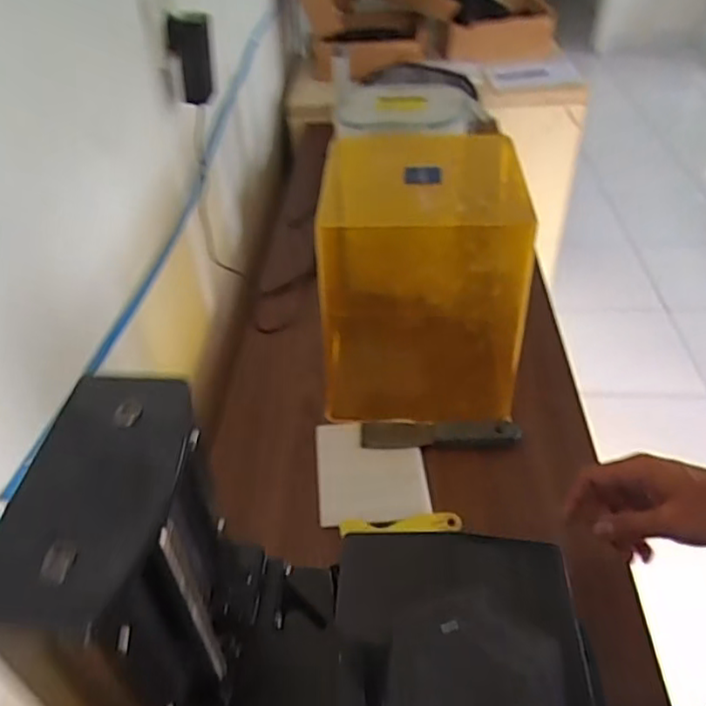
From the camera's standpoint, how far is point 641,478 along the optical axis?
1.852ft

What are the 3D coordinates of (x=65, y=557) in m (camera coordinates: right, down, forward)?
(-0.080, 0.057, 0.174)

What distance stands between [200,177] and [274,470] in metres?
0.402

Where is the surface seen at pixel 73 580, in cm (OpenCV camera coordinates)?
(-7.6, 6.2, 17.1)

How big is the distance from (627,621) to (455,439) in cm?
24.8

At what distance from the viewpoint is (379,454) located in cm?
75.9

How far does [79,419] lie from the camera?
210mm

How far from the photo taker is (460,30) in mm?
1471

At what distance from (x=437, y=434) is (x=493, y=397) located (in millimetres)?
79

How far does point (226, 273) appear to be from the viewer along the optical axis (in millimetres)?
900

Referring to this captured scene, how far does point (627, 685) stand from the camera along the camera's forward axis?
22.65 inches

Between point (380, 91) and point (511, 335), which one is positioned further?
point (380, 91)

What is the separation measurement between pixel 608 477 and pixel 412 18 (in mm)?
1367

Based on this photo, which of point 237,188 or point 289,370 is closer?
point 289,370

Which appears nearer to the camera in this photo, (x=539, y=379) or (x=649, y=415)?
(x=539, y=379)

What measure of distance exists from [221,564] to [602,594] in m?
0.421

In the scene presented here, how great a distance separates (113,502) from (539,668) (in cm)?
18.6

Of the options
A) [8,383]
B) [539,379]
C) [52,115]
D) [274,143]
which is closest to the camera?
[8,383]

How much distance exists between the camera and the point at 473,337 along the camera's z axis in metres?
0.697

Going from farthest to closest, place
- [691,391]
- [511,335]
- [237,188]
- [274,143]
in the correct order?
[691,391] → [274,143] → [237,188] → [511,335]

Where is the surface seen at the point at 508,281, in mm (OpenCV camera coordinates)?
(158, -73, 646)

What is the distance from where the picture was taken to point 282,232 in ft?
3.471

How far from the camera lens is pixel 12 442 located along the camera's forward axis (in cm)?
45.3
